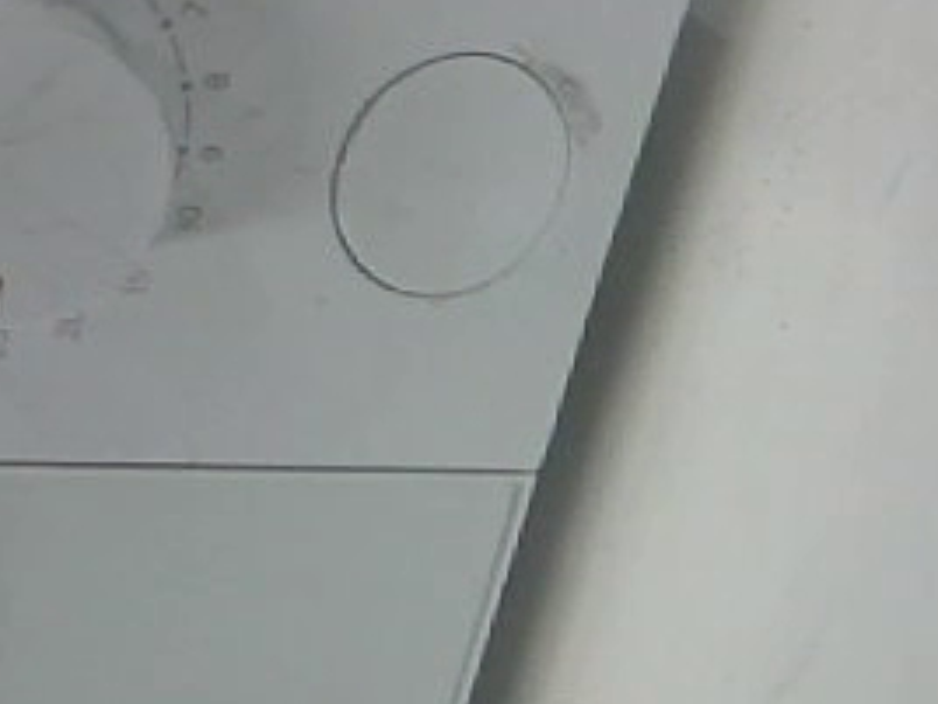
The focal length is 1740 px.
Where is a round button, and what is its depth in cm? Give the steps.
Location: (460, 152)
Opposite edges: (395, 287), (508, 62)
Span in the image = √((508 - 395)² + (287 - 62)²) = 252 px
Actual span ≈ 3.4 cm
Distance = focal length × actual span / span in the image = 1740 × 3.4 / 252 = 23.5 cm
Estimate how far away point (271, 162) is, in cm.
22.6
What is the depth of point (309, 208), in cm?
23.2
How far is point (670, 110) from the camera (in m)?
0.27
